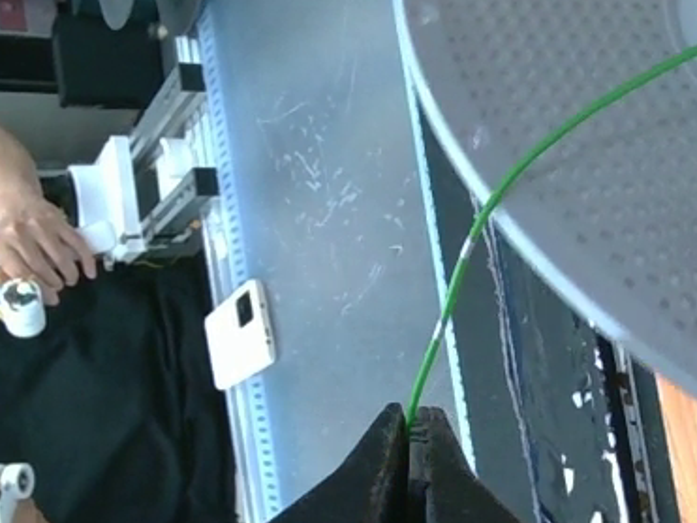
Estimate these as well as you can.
Along the camera's viewing axis, the surface at (x=483, y=83) is 6 inches out.
As the crow flies, the surface at (x=288, y=38) to the surface at (x=258, y=81) is 3 inches.
Comparing the surface at (x=500, y=318) with the surface at (x=543, y=27), the object at greater depth is the surface at (x=500, y=318).
As the crow flies, the surface at (x=543, y=27) to the surface at (x=284, y=32) is 22 inches.
Between the surface at (x=555, y=364) and the surface at (x=258, y=81), the lens is nearest to the surface at (x=555, y=364).
The surface at (x=284, y=32) appears at a camera distance of 27 inches.
The picture puts the surface at (x=288, y=38) at a depth of 27 inches.
The segment joining the surface at (x=500, y=318) and the surface at (x=483, y=83) has a length of 12 inches.
